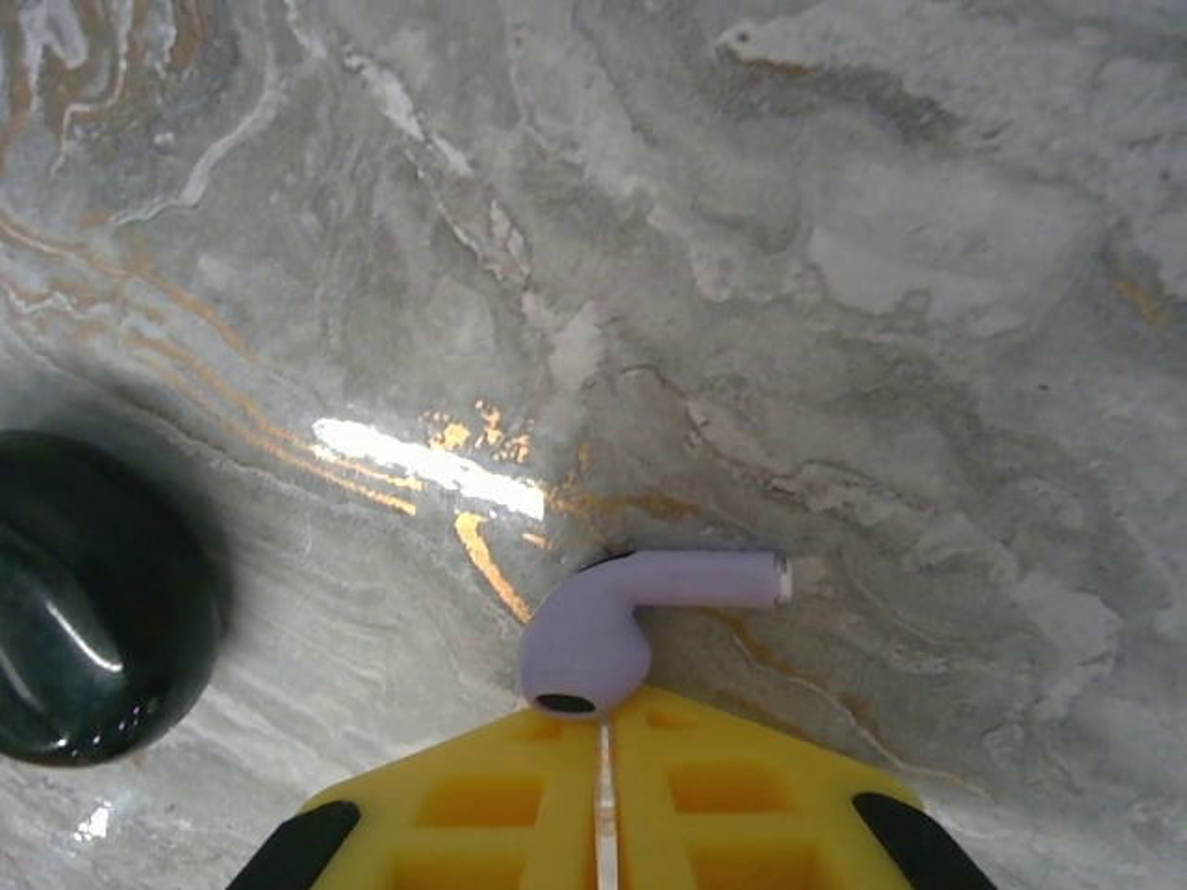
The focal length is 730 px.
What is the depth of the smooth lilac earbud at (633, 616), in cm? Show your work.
Physical size ≈ 3.0 cm
Opposite edges: (520, 686), (741, 551)
Size in pixels = √((741 - 520)² + (686 - 551)²) = 259 px
Distance from the camera = focal length × physical size / size in pixels = 730 × 3.0 / 259 = 8.5 cm
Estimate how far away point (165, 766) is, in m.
0.126
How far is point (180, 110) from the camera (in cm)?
8.1
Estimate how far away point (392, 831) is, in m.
0.060
